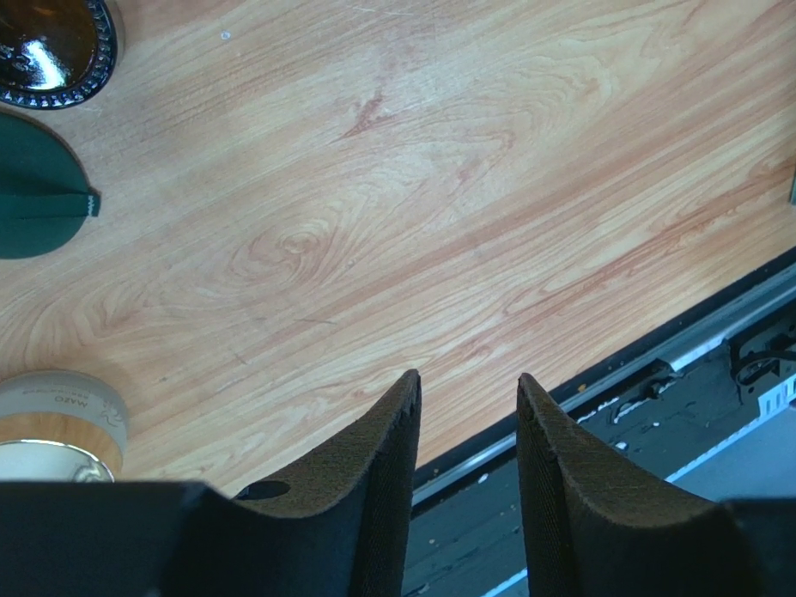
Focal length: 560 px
Suppose the image is mirrored so that its left and right trade places. Is the dark jar seen at <23, 45> then on the left or right side?
A. left
B. right
B
Suppose a hand presses on the camera-view right side of the dark jar seen at <23, 45> and shoves it sideways; will the dark jar seen at <23, 45> go toward the gripper or away from the gripper?
A. away from the gripper
B. toward the gripper
A
